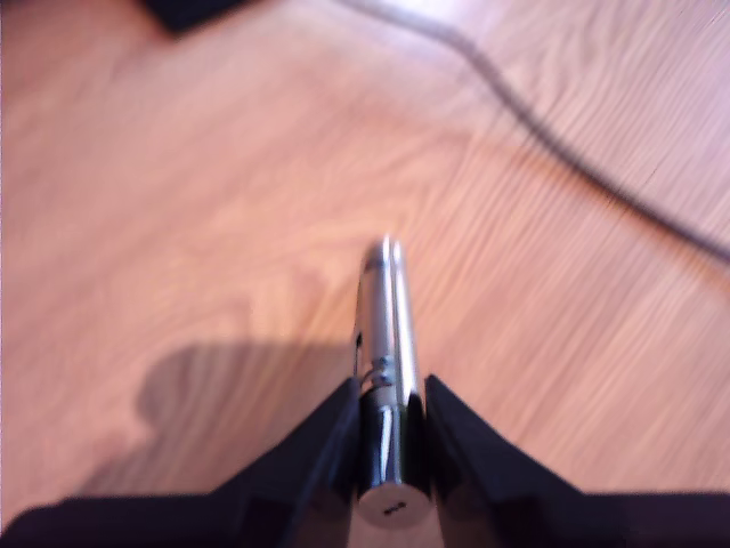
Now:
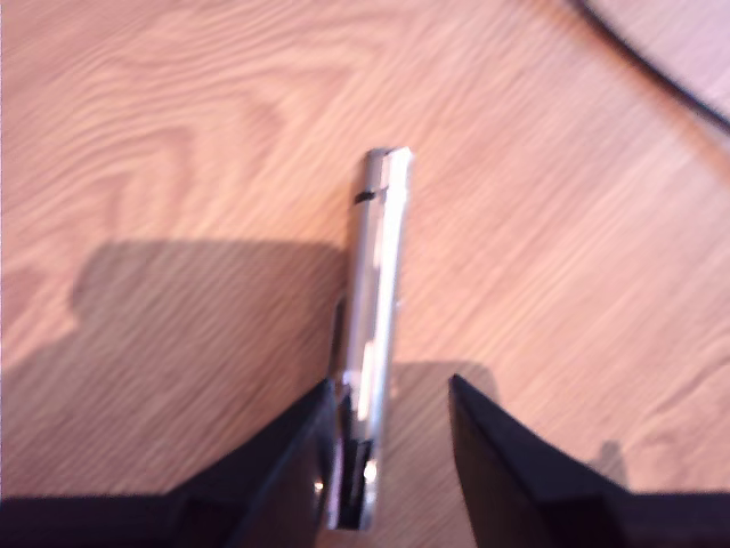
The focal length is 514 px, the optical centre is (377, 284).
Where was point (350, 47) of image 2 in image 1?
[378, 219]
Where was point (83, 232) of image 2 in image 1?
[155, 400]
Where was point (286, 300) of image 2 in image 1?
hidden
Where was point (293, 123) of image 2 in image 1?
[334, 287]
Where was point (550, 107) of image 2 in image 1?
[558, 253]
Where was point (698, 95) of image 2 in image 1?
[695, 230]
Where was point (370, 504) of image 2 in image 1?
moved
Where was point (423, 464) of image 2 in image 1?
out of view
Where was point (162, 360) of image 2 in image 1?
hidden
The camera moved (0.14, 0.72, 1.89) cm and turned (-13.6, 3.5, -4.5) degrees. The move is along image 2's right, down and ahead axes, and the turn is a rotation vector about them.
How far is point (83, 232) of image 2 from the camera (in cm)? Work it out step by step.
Same point in image 1: (155, 400)
Lens distortion: small
Corrected for the turn = (155, 400) rotated by (13.6, -3.5, 4.5) degrees = (118, 259)
Shift in x = 118 − 83 = 35 px
Pixels from centre = 118 − 377 = -259 px
Depth = (focal length × move right − pixels from centre × move ahead) ÷ shift = (514 × 0.14 − (-259) × 1.89) ÷ 35 = (71.96 − (-489.51)) ÷ 35 = 561.47 ÷ 35 = 16.0 cm
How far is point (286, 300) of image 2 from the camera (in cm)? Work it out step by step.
Same point in image 1: hidden, so can't triangulate
Depth by eye ≈ 16.1 cm
